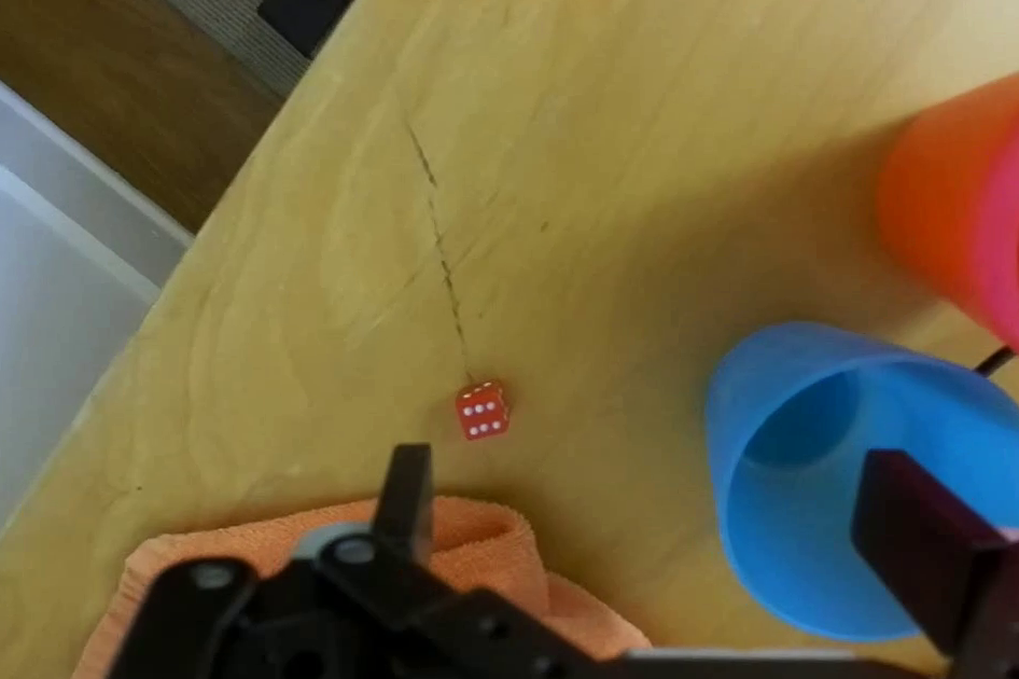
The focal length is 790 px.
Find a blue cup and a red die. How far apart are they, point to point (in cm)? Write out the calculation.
Blue cup: pixel (807, 492), depth ≈ 26.7 cm
Red die: pixel (483, 412), depth ≈ 26.7 cm
Difference in the image plane ≈ 11.3 cm
Depth difference = 26.7 − 26.7 = 0.0 cm
Straight-line distance = √(difference in the image plane² + depth difference²) = √(11.3² + 0.0²) = 11.3 cm
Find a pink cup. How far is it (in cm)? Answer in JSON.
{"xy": [997, 237], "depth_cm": 16.2}
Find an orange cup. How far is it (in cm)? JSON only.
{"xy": [930, 204], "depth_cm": 20.1}
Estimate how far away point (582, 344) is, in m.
0.27
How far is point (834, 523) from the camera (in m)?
0.25
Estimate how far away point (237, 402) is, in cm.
29.0
